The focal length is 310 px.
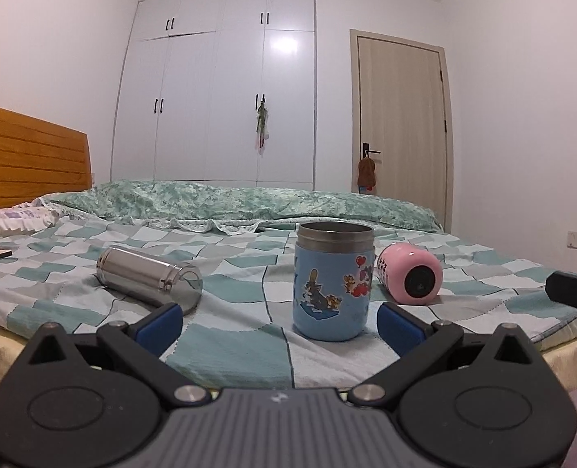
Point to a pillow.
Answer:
[1, 221]

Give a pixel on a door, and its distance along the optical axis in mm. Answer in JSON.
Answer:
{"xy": [401, 121], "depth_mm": 2353}

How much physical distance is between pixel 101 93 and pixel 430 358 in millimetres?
2779

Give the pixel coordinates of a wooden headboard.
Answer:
[17, 158]

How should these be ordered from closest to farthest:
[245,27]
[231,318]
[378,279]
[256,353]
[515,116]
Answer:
[256,353] → [231,318] → [378,279] → [515,116] → [245,27]

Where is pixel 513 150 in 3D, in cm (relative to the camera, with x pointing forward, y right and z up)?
(162.5, 154.1, 56.4)

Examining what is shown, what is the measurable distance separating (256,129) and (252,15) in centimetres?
112.1

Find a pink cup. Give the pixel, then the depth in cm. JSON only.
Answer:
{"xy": [411, 279], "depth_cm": 39.3}

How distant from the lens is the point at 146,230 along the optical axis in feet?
3.19

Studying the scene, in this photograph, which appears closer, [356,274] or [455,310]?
[356,274]

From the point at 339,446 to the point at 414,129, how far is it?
2721mm

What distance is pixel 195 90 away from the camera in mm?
2288

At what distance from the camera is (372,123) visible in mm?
2352

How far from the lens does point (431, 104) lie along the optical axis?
2337 mm

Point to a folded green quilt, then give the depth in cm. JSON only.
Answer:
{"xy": [242, 205], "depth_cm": 124.4}

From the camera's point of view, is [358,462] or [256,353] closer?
[358,462]

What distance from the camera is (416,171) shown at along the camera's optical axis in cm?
240.6

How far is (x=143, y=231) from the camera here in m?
0.96

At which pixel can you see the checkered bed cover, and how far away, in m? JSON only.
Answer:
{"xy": [242, 337], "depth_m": 0.288}

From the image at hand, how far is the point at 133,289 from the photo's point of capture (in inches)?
13.85

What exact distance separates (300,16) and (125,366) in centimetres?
292.0

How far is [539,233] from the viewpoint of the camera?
1.40 meters

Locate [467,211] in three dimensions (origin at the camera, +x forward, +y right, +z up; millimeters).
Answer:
(2256, 1501, 179)
